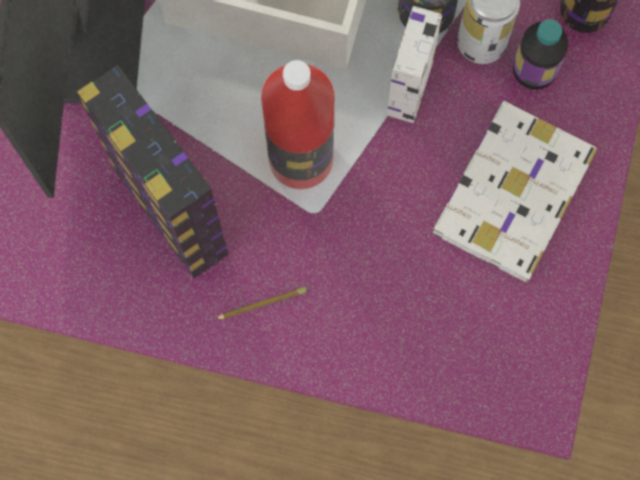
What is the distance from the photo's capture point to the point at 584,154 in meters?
1.859

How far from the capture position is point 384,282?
1.835 m

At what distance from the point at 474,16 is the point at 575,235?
0.322m

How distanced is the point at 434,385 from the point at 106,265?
1.510ft

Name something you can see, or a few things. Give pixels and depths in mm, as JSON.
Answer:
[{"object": "bottle", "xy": [299, 124], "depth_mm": 1632}, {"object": "box", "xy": [413, 64], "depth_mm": 1730}]

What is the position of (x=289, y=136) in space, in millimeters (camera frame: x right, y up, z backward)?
(-36, 124, -1660)

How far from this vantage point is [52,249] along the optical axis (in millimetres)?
1848

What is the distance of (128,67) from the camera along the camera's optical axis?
74.84 inches

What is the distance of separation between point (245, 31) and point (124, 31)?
173 mm

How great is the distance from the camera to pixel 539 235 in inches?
72.07

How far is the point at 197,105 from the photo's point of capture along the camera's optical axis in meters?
1.897

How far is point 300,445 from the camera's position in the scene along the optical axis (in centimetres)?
246.7

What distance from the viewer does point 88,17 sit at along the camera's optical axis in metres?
1.920

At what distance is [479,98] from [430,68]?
0.258 feet

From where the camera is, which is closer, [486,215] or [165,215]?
[165,215]

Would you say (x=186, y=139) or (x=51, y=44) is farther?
(x=186, y=139)

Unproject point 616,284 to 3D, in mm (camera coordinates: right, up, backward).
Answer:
(542, -81, -2540)
